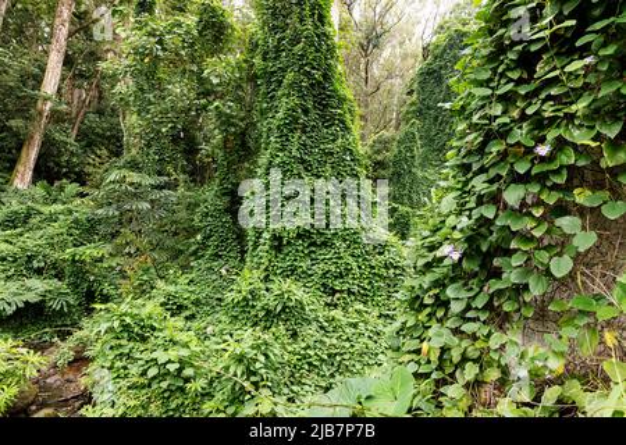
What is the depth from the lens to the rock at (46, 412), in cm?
373.7
